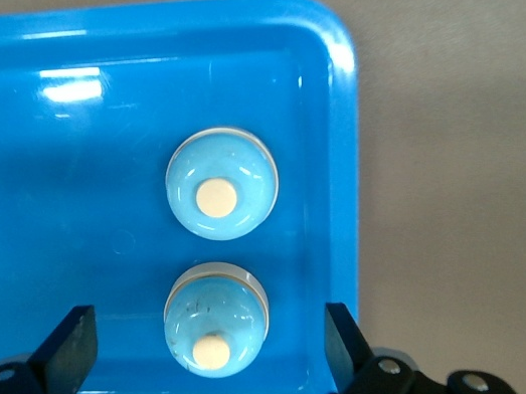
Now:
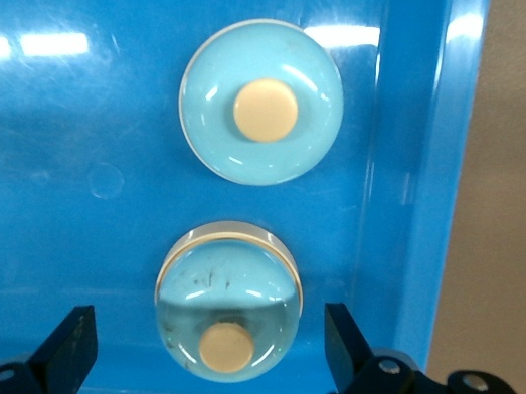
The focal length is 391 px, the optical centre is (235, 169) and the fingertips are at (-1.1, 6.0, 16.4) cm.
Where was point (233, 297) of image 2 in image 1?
[213, 317]
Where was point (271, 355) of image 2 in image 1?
[245, 356]
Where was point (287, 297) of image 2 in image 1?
[254, 314]
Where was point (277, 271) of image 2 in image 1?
[246, 297]
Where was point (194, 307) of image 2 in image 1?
[188, 326]
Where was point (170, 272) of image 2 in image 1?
[172, 303]
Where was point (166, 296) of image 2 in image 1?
[170, 319]
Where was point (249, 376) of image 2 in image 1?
[231, 371]
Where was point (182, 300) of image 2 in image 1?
[180, 321]
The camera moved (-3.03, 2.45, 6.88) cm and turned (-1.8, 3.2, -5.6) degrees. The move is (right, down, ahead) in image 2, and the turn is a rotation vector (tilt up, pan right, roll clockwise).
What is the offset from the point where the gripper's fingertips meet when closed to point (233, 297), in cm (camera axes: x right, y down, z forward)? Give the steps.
In image 1: (213, 317)
Lens distortion: small
Without the rotation = (213, 317) rotated by (1.8, -3.2, 5.6) degrees = (178, 300)
Parallax in x = 178 − 233 = -55 px
Pixels from centre = 178 − 235 = -57 px
Depth = (focal length × move right − pixels from centre × move ahead) / parallax = (391 × (-3.03) − (-57) × 6.88) / (-55) = (-1184.73 − (-392.16)) / (-55) = -792.57 / (-55) = 14.4 cm
Right of the camera = (x − centre x) × depth / focal length = (233 − 235) × 14.4 / 391 = -0.1 cm
Down from the camera = (y − centre y) × depth / focal length = (297 − 169) × 14.4 / 391 = 4.7 cm
Offset = (right, down, depth) − fingertips = (-0.1, 4.7, 14.4) − (-1.1, 6.0, 16.4) = (1.0, -1.3, -2.0) cm
Would the fingertips close on that exact spot? maybe
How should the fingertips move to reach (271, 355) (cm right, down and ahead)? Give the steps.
In image 1: (245, 356)
Lens distortion: small
Without the rotation = (245, 356) rotated by (1.8, -3.2, 5.6) degrees = (206, 340)
Parallax in x = 206 − 271 = -65 px
Pixels from centre = 206 − 235 = -29 px
Depth = (focal length × move right − pixels from centre × move ahead) / parallax = (391 × (-3.03) − (-29) × 6.88) / (-65) = (-1184.73 − (-199.52)) / (-65) = -985.21 / (-65) = 15.2 cm
Right of the camera = (x − centre x) × depth / focal length = (271 − 235) × 15.2 / 391 = 1.4 cm
Down from the camera = (y − centre y) × depth / focal length = (355 − 169) × 15.2 / 391 = 7.2 cm
Offset = (right, down, depth) − fingertips = (1.4, 7.2, 15.2) − (-1.1, 6.0, 16.4) = (2.5, 1.2, -1.2) cm
Would the fingertips close on that exact spot? maybe
